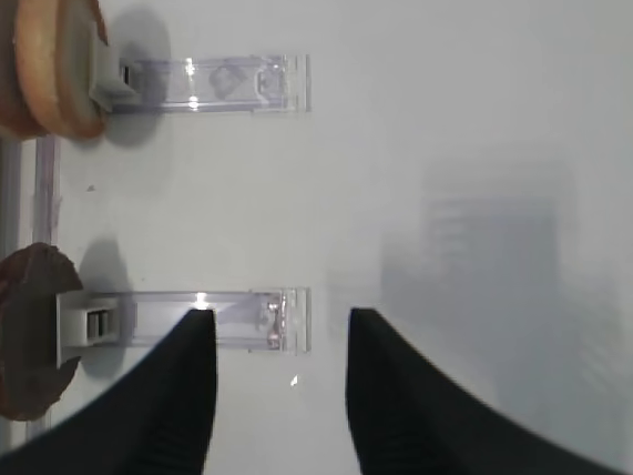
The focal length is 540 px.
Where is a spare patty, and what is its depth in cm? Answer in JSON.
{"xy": [19, 333], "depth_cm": 26.9}
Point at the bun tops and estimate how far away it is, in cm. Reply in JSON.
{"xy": [30, 56], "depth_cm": 26.0}
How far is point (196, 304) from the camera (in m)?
0.338
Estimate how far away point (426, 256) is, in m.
0.324
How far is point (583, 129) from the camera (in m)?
0.318
